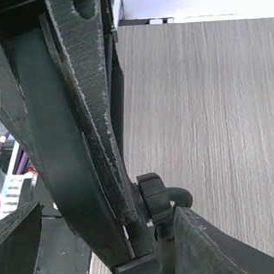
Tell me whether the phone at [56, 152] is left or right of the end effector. Left
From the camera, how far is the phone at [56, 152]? About 0.10 m
